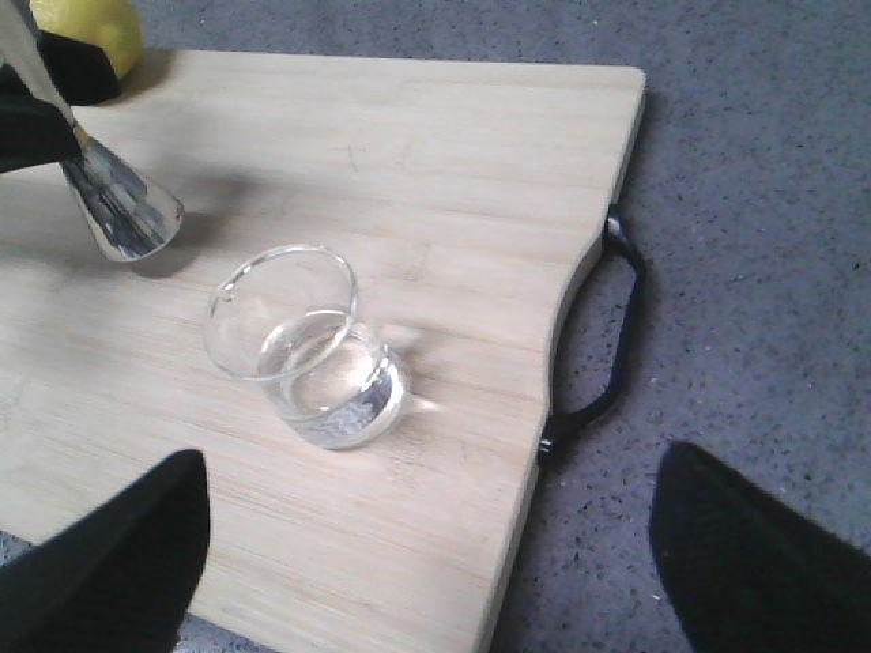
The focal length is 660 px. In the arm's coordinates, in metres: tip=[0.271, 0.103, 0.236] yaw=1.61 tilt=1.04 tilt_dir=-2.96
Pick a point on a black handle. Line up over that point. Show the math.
Black handle: at (561, 427)
Where the gripper would land: (538, 635)
Offset right in the picture ≈ 0.017 m
Offset up in the picture ≈ 0.059 m
Picture right, in the arm's axes = (cos(yaw), sin(yaw)) = (cos(1.61), sin(1.61)) = (-0.039, 0.999)
Picture up, in the arm's axes = (-sin(yaw), cos(yaw)) = (-0.999, -0.039)
Move = offset right · picture right + offset up · picture up = 0.017 · (-0.039, 0.999) + 0.059 · (-0.999, -0.039) = (-0.060, 0.015) m
New position = tip + move = (0.271, 0.103) + (-0.060, 0.015) = (0.211, 0.118) m
Length of the move = √((-0.060)² + 0.015²) = 0.062 m
Lined up already (within 0.02 m)? 0.062 ≥ 0.02, so no
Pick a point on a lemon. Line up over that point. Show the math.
Lemon: at (104, 23)
Where the gripper would land: (538, 635)
Offset right in the picture ≈ -0.187 m
Offset up in the picture ≈ 0.304 m
Picture right, in the arm's axes = (cos(yaw), sin(yaw)) = (cos(1.61), sin(1.61)) = (-0.039, 0.999)
Picture up, in the arm's axes = (-sin(yaw), cos(yaw)) = (-0.999, -0.039)
Move = offset right · picture right + offset up · picture up = -0.187 · (-0.039, 0.999) + 0.304 · (-0.999, -0.039) = (-0.296, -0.199) m
New position = tip + move = (0.271, 0.103) + (-0.296, -0.199) = (-0.025, -0.096) m
Length of the move = √((-0.296)² + (-0.199)²) = 0.357 m
Lined up already (within 0.02 m)? 0.357 ≥ 0.02, so no
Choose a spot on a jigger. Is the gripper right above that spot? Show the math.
Jigger: at (131, 216)
Where the gripper would land: (538, 635)
Offset right in the picture ≈ -0.146 m
Offset up in the picture ≈ 0.165 m
Picture right, in the arm's axes = (cos(yaw), sin(yaw)) = (cos(1.61), sin(1.61)) = (-0.039, 0.999)
Picture up, in the arm's axes = (-sin(yaw), cos(yaw)) = (-0.999, -0.039)
Move = offset right · picture right + offset up · picture up = -0.146 · (-0.039, 0.999) + 0.165 · (-0.999, -0.039) = (-0.159, -0.152) m
New position = tip + move = (0.271, 0.103) + (-0.159, -0.152) = (0.112, -0.049) m
Length of the move = √((-0.159)² + (-0.152)²) = 0.220 m
Lined up (within 0.02 m)? 0.220 ≥ 0.02, so no
